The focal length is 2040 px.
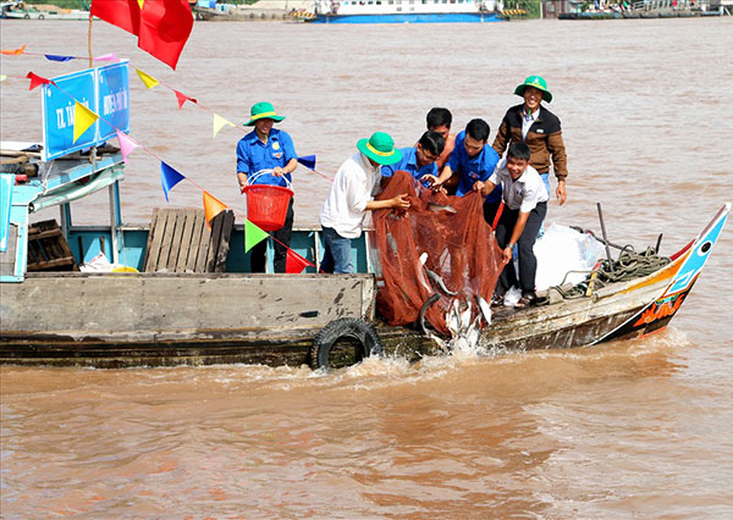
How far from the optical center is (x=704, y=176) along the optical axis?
37.2 metres

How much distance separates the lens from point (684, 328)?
20.9 meters

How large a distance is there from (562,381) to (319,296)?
225cm

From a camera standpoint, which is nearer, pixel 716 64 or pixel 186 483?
pixel 186 483

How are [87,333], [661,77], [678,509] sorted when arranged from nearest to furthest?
[678,509], [87,333], [661,77]

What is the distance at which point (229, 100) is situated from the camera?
6072cm

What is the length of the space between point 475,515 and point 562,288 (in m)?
5.37

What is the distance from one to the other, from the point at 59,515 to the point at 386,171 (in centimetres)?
533

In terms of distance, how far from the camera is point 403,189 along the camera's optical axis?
647 inches

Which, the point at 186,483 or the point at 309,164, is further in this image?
the point at 309,164

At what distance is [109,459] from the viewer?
14023 millimetres

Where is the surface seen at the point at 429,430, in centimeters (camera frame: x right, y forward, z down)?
(47, 1524, 127)

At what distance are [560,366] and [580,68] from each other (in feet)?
197

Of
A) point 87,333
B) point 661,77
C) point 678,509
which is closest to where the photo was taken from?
point 678,509

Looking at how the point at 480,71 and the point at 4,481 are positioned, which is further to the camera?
the point at 480,71

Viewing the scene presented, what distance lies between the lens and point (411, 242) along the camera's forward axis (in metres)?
16.6

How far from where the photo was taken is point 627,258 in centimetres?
1828

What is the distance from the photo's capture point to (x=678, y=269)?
1789cm

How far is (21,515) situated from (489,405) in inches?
193

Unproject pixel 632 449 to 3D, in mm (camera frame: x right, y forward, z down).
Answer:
(1912, 14680, 1367)

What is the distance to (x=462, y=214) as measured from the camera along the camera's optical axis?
16766 millimetres

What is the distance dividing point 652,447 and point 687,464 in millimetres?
568

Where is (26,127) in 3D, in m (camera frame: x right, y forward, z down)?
(-8.18, 49.06, -3.19)
